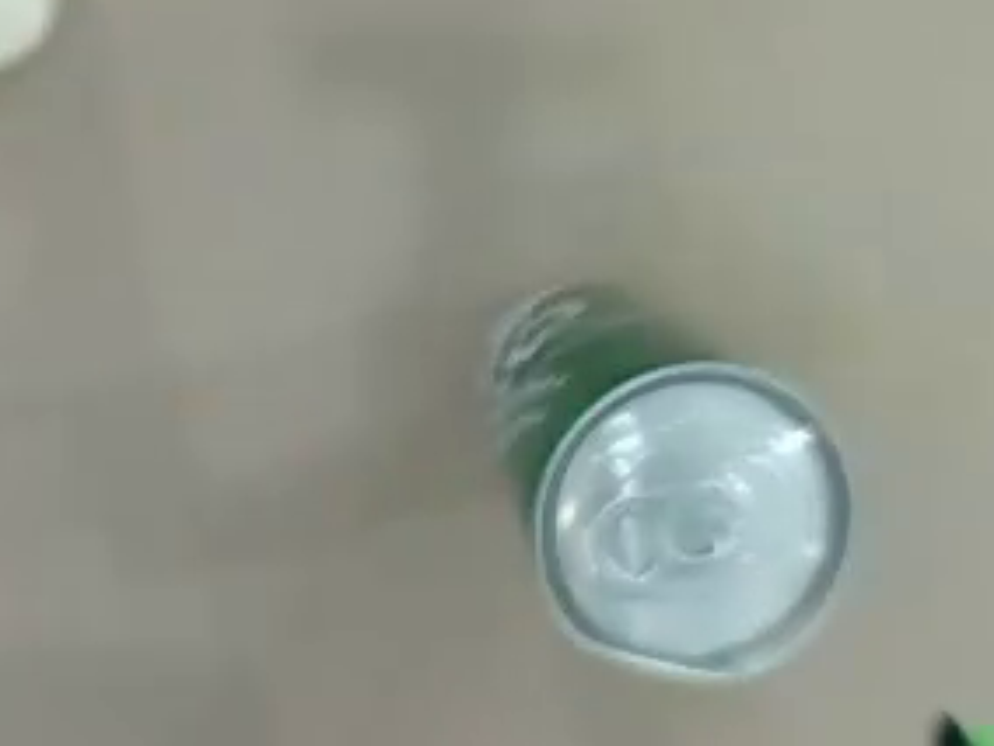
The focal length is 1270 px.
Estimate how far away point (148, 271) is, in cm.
31.1
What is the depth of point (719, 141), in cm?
31.4
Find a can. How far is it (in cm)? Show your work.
Pixel: (680, 485)
Edge pixels: (530, 524), (819, 427)
Size in the image = √((819 - 530)² + (524 - 427)²) = 305 px
Real size ≈ 4.8 cm
Depth = focal length · real size / size in the image = 1270 · 4.8 / 305 = 20.0 cm
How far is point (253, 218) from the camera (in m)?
0.310
